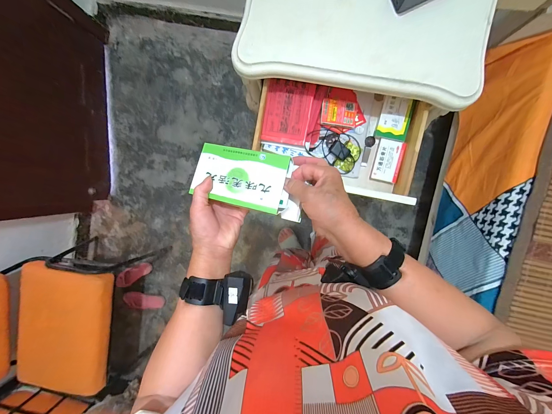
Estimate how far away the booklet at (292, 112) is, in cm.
65.7
